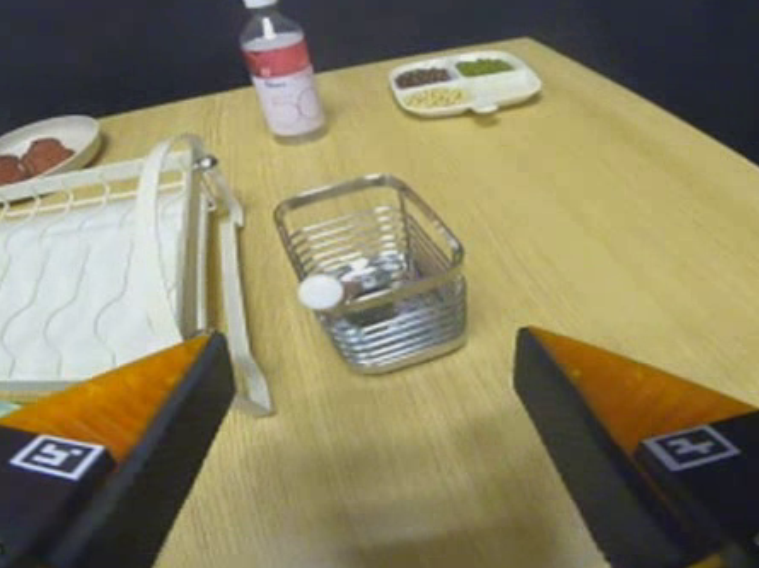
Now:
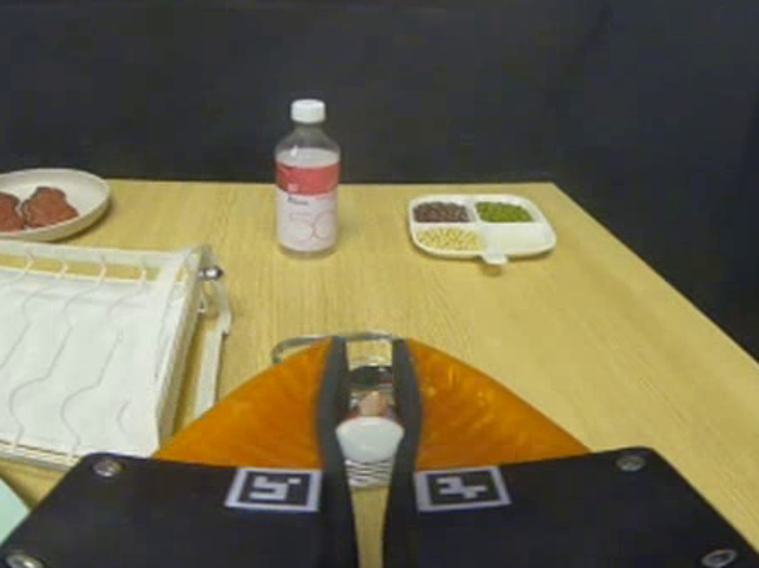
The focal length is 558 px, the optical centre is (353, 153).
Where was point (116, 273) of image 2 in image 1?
[119, 188]
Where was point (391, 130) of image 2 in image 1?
[355, 13]
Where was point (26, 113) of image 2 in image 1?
[0, 82]
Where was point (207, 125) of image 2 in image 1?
[176, 46]
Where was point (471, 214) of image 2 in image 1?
[452, 73]
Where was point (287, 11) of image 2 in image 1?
out of view
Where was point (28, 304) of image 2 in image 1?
[46, 247]
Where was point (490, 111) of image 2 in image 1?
out of view
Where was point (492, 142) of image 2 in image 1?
[454, 7]
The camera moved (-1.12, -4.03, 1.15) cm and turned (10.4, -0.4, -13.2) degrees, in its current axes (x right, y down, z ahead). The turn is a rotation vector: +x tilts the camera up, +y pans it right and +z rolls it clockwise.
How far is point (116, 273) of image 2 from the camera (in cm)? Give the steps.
Match in image 1: (119, 188)
Lens distortion: too large to triangulate
Depth ≈ 46.7 cm
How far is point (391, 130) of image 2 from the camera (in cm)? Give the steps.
Match in image 1: (355, 13)
Lens distortion: too large to triangulate
Depth ≈ 73.8 cm
